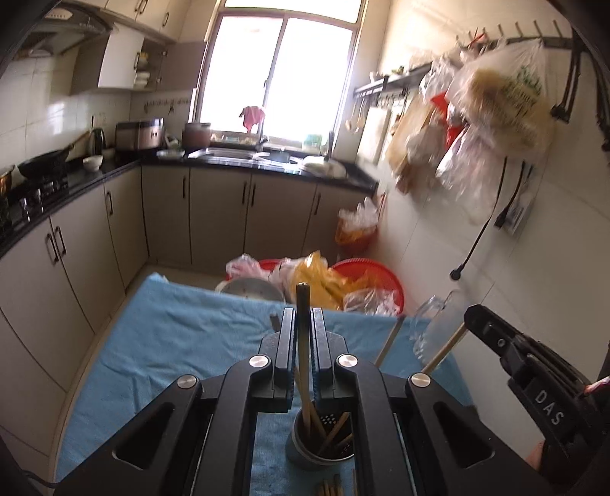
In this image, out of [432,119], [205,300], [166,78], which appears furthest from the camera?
[166,78]

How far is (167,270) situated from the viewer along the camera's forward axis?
1479 mm

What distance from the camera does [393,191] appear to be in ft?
3.563

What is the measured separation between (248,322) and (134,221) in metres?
1.280

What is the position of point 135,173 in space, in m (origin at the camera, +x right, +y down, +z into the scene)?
(-1.008, -0.489, 1.085)

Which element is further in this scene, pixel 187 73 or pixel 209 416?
pixel 187 73

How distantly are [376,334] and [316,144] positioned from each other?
1598mm

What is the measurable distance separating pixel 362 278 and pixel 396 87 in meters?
1.030

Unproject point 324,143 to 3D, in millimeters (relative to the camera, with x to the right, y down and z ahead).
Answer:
(163, -866, 1684)

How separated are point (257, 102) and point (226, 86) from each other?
0.301 metres

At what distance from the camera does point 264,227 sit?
4.633 ft

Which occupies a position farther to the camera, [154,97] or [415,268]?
[154,97]

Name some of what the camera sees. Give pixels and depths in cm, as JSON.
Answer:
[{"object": "desk", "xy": [172, 336], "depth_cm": 34.9}, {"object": "dark utensil cup", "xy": [320, 446], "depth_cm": 20.6}, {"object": "dark-tipped chopstick", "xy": [303, 343], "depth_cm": 11.9}]

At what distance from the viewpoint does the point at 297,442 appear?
18.6 centimetres

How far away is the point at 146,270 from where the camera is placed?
141.3 cm

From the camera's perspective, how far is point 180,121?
1462 mm

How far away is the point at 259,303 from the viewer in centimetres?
47.5

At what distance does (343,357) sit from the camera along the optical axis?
0.272 ft
